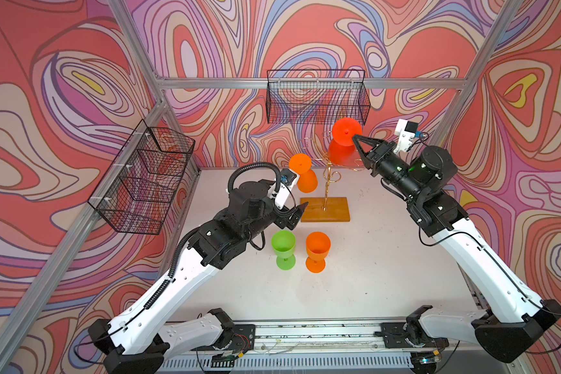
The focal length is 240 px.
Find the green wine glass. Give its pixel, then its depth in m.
(284, 240), 0.837 m
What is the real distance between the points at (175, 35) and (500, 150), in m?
1.17
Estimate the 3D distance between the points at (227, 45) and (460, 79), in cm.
90.4
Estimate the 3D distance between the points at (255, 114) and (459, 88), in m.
0.85
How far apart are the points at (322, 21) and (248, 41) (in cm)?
26.5
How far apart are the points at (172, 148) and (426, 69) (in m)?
1.09
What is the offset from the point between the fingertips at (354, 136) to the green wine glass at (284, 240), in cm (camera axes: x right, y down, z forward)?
-19.0, 31.4, 24.2
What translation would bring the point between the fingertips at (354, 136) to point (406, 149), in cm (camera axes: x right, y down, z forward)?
11.2, 4.1, -4.2
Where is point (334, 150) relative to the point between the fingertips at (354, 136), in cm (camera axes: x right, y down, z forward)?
-3.1, 1.4, 13.0
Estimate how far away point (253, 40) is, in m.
0.84
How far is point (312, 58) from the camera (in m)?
0.89
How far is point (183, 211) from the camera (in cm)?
111.3
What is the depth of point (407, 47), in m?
0.87
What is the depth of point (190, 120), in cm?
106.1
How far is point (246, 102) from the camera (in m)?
1.01
